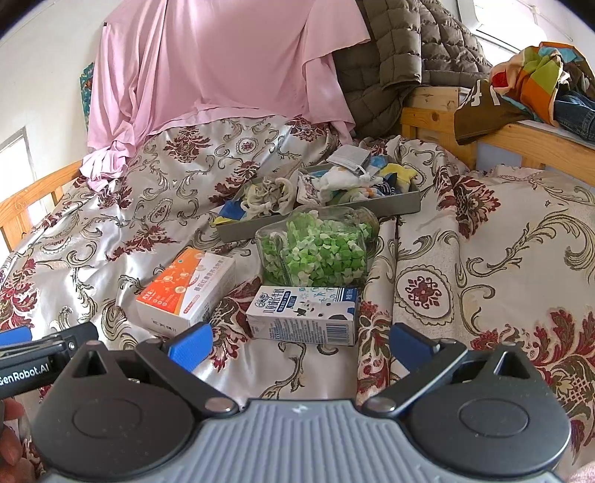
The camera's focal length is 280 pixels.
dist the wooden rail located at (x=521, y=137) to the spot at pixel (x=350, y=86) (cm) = 60
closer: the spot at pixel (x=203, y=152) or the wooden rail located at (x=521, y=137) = wooden rail located at (x=521, y=137)
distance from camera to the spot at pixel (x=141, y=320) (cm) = 29
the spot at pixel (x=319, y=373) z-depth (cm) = 24
